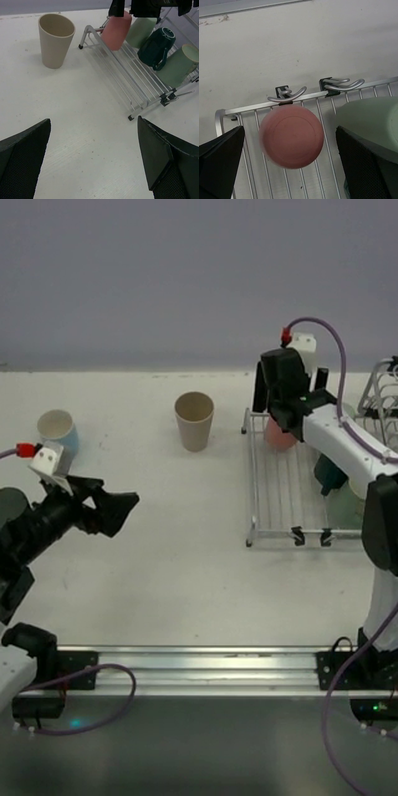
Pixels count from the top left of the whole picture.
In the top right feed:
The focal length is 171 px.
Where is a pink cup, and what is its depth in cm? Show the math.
Pixel: (291, 137)
Edges: (270, 158), (314, 114)
Size in pixels = √((314 − 270)² + (158 − 114)²) = 62 px
Actual size ≈ 5.5 cm
Distance from the camera = focal length × actual size ÷ size in pixels = 171 × 5.5 ÷ 62 = 15.2 cm
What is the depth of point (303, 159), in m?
0.145
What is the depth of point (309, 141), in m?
0.147
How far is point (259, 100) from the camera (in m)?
0.300
